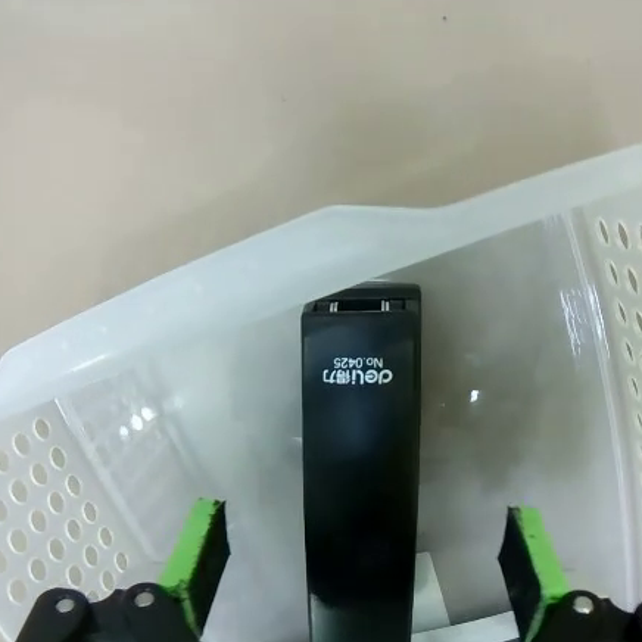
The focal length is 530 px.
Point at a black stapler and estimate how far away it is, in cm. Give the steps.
Location: (361, 477)
Opposite edges: (304, 485), (418, 485)
Apparent span = 418 - 304 = 114 px
True span ≈ 2.7 cm
Distance from the camera = focal length * true span / apparent span = 530 * 2.7 / 114 = 12.6 cm
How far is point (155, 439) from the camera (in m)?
0.183
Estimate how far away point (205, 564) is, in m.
0.115
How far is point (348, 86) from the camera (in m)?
0.141
